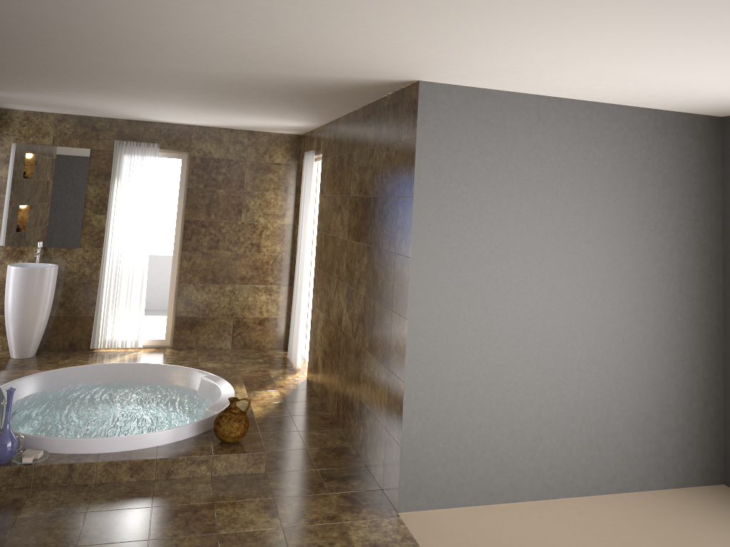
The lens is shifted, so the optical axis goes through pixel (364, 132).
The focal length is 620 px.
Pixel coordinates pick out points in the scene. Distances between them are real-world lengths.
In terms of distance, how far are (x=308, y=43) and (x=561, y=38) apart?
3.90 feet

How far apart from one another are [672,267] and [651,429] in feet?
3.46

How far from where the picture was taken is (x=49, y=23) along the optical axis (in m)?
2.95

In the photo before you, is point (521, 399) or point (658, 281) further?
point (658, 281)

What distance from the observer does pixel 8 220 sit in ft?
21.1

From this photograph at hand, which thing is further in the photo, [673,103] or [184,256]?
[184,256]

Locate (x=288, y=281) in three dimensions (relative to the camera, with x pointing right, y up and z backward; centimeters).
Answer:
(-90, -176, -722)

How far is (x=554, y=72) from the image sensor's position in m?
3.35

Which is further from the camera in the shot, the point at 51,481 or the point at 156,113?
the point at 156,113

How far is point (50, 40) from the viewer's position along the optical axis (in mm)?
3303

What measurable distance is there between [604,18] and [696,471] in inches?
135

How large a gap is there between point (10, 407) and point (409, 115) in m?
2.92

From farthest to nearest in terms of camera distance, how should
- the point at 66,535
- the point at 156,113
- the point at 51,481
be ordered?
the point at 156,113
the point at 51,481
the point at 66,535

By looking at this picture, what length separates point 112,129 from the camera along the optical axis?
6.82 meters

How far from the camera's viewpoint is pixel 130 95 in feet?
16.6

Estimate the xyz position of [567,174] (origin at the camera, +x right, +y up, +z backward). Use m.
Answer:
(1.32, -0.28, -4.01)

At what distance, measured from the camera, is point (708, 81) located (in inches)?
132

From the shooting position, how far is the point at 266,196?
7.23m

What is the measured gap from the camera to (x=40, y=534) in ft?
10.1

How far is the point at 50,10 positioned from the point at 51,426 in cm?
307

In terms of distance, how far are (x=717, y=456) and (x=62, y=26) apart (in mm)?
4839

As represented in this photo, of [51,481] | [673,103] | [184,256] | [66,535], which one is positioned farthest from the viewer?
[184,256]

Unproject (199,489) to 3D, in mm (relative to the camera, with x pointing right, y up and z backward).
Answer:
(-975, -2107, -3625)
